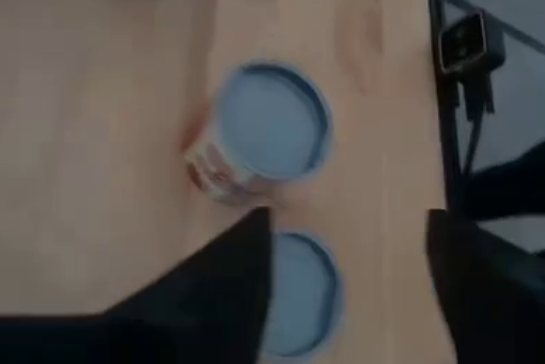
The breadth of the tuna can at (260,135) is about 2.4 inches.
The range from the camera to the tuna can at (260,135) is 9.1 inches.
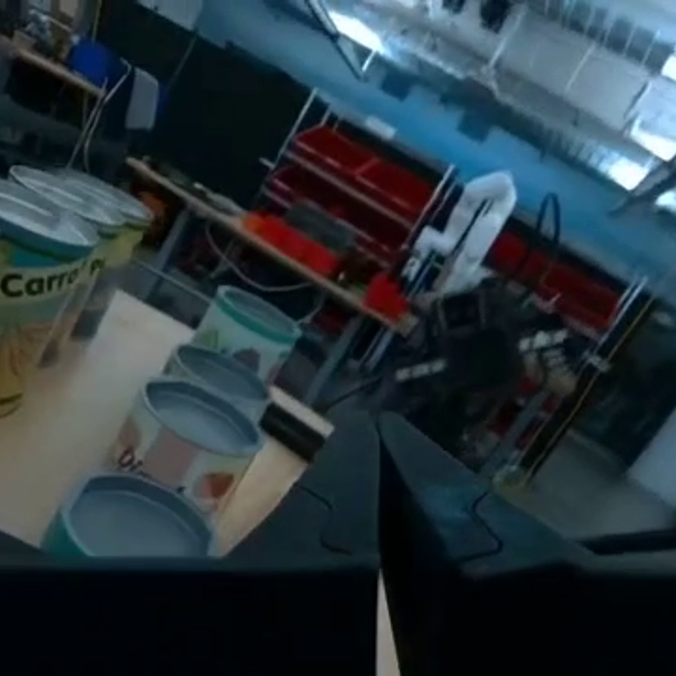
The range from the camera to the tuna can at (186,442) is 10.2 inches.
